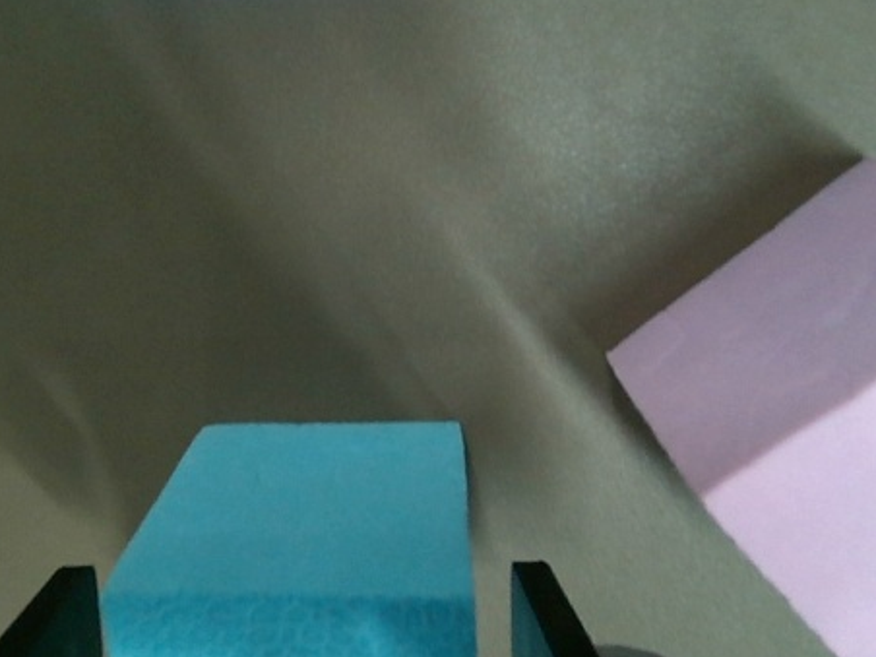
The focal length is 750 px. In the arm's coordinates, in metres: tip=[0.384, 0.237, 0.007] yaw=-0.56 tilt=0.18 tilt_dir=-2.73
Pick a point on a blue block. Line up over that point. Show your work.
Blue block: at (287, 607)
Where the gripper would land: (305, 578)
Gap right in the picture ≈ 0.005 m (as if seen from straight overhead; perspective puts the point's pixel left of the landing spot)
Gap up in the picture ≈ 0.027 m (as if seen from straight overhead; perspective puts the point's pixel below the landing spot)
Picture right, in the arm's axes = (cos(yaw), sin(yaw)) = (cos(-0.56), sin(-0.56)) = (0.847, -0.531)
Picture up, in the arm's axes = (-sin(yaw), cos(yaw)) = (0.531, 0.847)
Move = gap right × picture right + gap up × picture up = 0.005 × (0.847, -0.531) + 0.027 × (0.531, 0.847) = (0.019, 0.020) m
Target = tip + move = (0.384, 0.237) + (0.019, 0.020) = (0.403, 0.257) m
Distance to move = √(0.019² + 0.020²) = 0.028 m
Lined up before the move (within 0.02 m)? 0.028 ≥ 0.02, so no
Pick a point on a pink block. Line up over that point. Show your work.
Pink block: at (801, 384)
Where the gripper would land: (305, 578)
Gap right in the picture ≈ 0.080 m
Gap up in the picture ≈ 0.061 m
Picture right, in the arm's axes = (cos(yaw), sin(yaw)) = (cos(-0.56), sin(-0.56)) = (0.847, -0.531)
Picture up, in the arm's axes = (-sin(yaw), cos(yaw)) = (0.531, 0.847)
Move = gap right × picture right + gap up × picture up = 0.080 × (0.847, -0.531) + 0.061 × (0.531, 0.847) = (0.100, 0.009) m
Target = tip + move = (0.384, 0.237) + (0.100, 0.009) = (0.484, 0.246) m
Distance to move = √(0.100² + 0.009²) = 0.100 m
Lined up before the move (within 0.02 m)? 0.100 ≥ 0.02, so no
